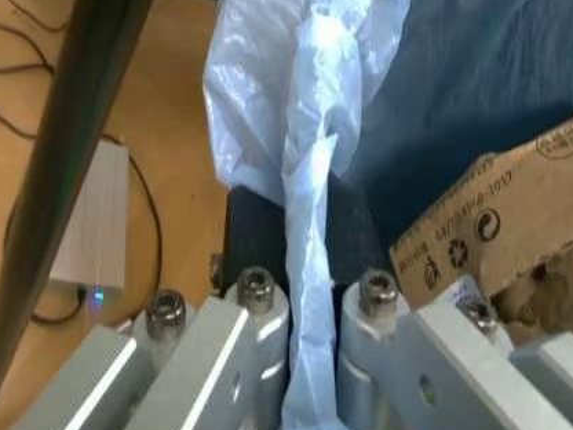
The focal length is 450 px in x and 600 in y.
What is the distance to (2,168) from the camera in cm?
83.8

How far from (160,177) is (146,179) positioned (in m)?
0.04

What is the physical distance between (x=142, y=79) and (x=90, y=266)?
1.458ft

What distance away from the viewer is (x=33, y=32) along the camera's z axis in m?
0.99

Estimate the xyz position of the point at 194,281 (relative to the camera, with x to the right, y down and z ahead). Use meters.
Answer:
(-0.204, 0.111, 0.990)

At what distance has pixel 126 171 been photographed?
3.094ft

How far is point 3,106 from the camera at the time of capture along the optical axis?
2.901 ft

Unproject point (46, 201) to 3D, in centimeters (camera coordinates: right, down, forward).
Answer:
(-20.8, -0.8, 37.0)

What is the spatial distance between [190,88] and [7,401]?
71.6 cm

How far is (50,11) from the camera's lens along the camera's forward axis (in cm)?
103.2

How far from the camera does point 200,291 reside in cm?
99.4

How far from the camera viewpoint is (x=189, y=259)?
1003 mm

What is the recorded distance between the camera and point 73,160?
350 mm

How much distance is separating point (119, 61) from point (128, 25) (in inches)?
1.13

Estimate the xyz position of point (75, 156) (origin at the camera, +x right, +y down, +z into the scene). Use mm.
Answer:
(-171, -35, 347)

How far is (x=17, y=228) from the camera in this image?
0.39 metres
